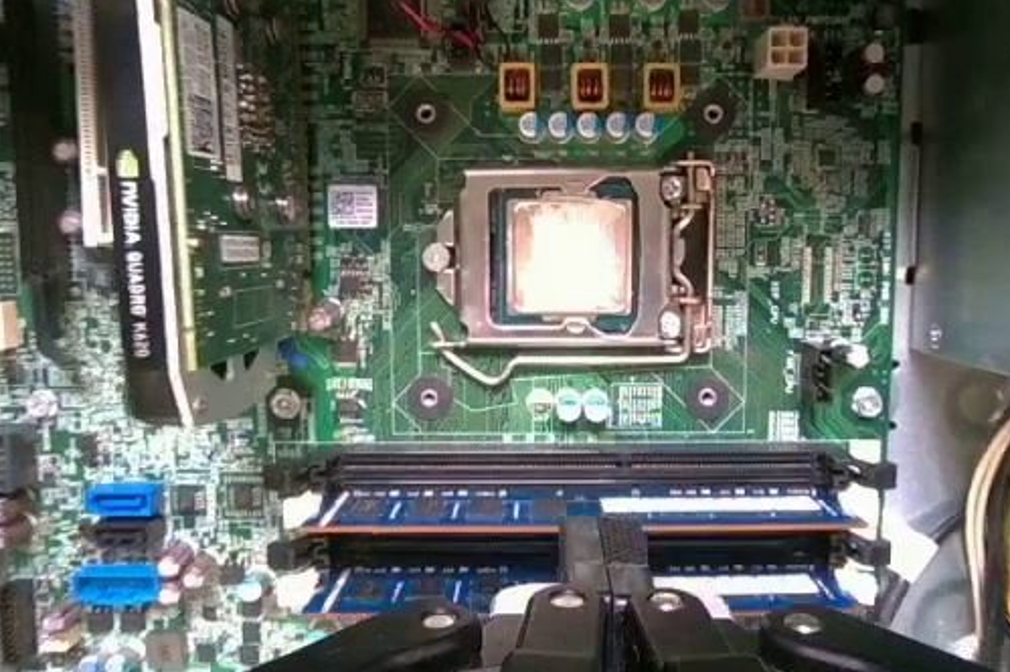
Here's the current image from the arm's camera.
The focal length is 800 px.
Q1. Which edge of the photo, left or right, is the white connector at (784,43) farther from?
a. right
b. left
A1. b.

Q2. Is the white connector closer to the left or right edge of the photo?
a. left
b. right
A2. b.

